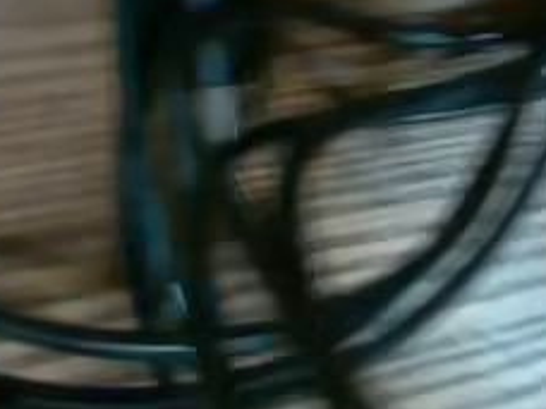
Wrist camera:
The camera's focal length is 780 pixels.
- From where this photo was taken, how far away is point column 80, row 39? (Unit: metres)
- 0.106 metres
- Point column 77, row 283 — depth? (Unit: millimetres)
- 118 millimetres
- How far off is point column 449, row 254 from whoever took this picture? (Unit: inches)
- 5.3 inches
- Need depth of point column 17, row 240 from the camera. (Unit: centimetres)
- 11.4 centimetres
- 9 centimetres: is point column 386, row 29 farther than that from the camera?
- Yes
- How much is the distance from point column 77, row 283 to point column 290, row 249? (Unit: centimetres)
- 3.2 centimetres
